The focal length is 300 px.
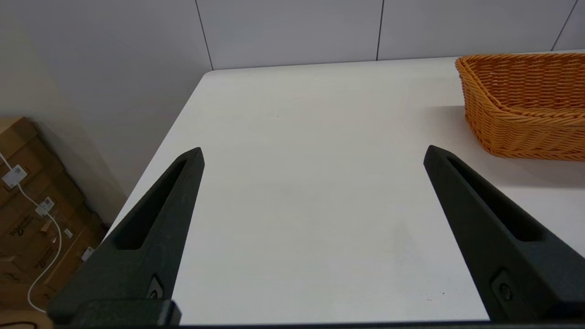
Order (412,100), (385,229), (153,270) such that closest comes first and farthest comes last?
(153,270) < (385,229) < (412,100)

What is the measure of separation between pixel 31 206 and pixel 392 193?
1.049 m

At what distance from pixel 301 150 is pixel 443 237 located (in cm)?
23.2

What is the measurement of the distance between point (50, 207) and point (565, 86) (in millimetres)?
1363

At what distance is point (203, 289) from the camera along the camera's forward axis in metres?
0.298

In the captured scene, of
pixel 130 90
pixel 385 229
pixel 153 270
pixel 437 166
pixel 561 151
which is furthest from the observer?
pixel 130 90

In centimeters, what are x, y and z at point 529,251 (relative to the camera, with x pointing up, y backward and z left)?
(-2.1, -7.3, -5.8)

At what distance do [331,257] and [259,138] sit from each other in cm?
24.9

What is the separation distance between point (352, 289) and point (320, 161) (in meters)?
0.201

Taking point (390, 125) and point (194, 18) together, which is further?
point (194, 18)

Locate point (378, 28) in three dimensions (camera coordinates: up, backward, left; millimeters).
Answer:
(320, -669, -185)

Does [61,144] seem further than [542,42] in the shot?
Yes

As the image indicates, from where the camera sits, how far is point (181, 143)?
49.5 centimetres

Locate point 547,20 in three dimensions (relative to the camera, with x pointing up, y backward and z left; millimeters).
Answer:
(332, -658, -563)

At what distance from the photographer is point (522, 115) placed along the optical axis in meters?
0.353

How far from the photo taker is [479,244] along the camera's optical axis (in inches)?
3.51

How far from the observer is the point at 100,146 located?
0.910m

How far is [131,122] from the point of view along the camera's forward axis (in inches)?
33.13

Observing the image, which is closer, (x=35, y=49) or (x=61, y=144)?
(x=35, y=49)

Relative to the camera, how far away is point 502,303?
7.9 cm

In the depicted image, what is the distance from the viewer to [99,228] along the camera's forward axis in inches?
46.79

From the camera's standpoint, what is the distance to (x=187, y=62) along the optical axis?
721mm

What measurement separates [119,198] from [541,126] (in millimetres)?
1229
